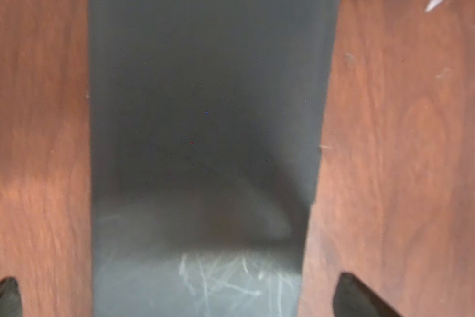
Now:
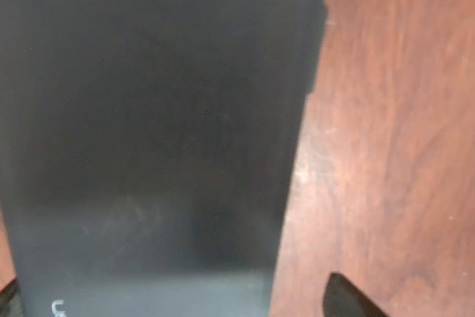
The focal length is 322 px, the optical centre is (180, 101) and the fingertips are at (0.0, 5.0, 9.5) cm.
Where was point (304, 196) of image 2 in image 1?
[317, 279]
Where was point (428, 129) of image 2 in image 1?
[411, 226]
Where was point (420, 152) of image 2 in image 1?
[407, 244]
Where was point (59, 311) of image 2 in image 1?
out of view
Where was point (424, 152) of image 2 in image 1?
[410, 244]
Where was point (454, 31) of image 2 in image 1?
[419, 154]
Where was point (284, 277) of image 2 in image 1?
out of view
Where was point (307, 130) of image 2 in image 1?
[316, 225]
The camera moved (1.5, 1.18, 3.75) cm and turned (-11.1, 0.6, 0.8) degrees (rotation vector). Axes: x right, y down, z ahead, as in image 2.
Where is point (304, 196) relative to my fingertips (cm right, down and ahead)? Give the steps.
In image 1: (317, 279)
Lens distortion: small
With the camera's turn undone = (317, 279) rotated by (11.1, -0.6, -0.8) degrees = (304, 202)
Disparity in y = 202 − 196 = 6 px, too small to triangulate
Depth ≈ 11.1 cm
Right of the camera ≈ 4.3 cm
Down from the camera ≈ 3.1 cm
Offset = (right, down, depth) − fingertips = (4.3, 3.1, 11.1) − (0.0, 5.0, 9.5) = (4.3, -1.9, 1.6) cm
Between the fingers? no
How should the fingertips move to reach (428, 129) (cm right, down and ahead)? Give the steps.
In image 1: (411, 226)
Lens distortion: small
With the camera's turn undone = (411, 226) rotated by (11.1, -0.6, -0.8) degrees = (395, 155)
Disparity in x = 395 − 428 = -33 px
Pixels from centre = 395 − 180 = 215 px
Depth = (focal length × move right − pixels from centre × move ahead) ÷ disparity = (322 × 1.5 − 215 × 3.75) ÷ (-33) = (483 − 806.25) ÷ (-33) = -323.25 ÷ (-33) = 9.8 cm
Right of the camera = (x − centre x) × depth ÷ focal length = (428 − 180) × 9.8 ÷ 322 = 7.5 cm
Down from the camera = (y − centre y) × depth ÷ focal length = (129 − 101) × 9.8 ÷ 322 = 0.9 cm
Offset = (right, down, depth) − fingertips = (7.5, 0.9, 9.8) − (0.0, 5.0, 9.5) = (7.5, -4.1, 0.3) cm
Between the fingers? no
